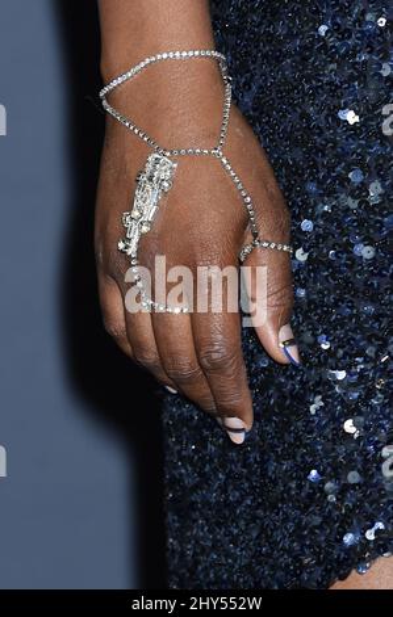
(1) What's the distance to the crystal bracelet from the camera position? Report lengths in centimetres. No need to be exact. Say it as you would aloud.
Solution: Eighty-three centimetres.
